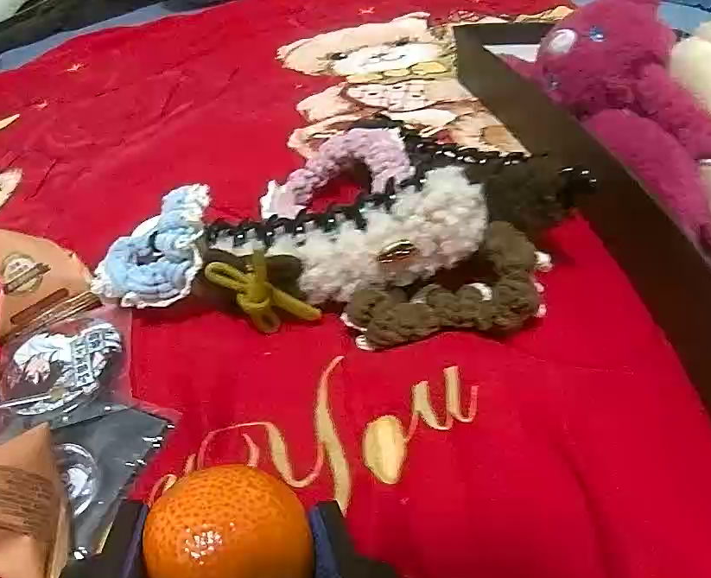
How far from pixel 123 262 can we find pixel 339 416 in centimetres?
10.4

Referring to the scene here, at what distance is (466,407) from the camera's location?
158 millimetres

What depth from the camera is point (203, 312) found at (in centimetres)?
20.1

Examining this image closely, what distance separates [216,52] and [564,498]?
46.5 centimetres

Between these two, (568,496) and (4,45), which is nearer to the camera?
(568,496)

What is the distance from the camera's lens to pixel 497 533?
0.128m

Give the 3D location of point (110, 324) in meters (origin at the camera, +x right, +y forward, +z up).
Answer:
(-0.097, 0.195, -0.013)

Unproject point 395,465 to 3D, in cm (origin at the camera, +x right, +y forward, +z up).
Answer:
(1.2, 14.4, -4.9)

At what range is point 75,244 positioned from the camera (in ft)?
0.821

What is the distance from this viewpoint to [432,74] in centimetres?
35.3

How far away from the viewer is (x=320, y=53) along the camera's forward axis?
40.8cm

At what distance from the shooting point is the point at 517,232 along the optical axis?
0.609 ft

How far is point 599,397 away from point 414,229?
0.081 meters

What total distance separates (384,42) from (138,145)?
219mm

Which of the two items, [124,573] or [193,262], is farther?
[193,262]

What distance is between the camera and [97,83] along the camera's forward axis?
460 mm

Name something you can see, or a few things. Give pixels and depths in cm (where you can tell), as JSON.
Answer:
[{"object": "magenta plush", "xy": [704, 181]}, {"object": "bagged badge", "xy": [56, 359], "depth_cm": 18.0}, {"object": "dark box", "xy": [662, 276], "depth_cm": 17.4}, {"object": "orange tangerine", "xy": [227, 549], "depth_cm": 8.9}]
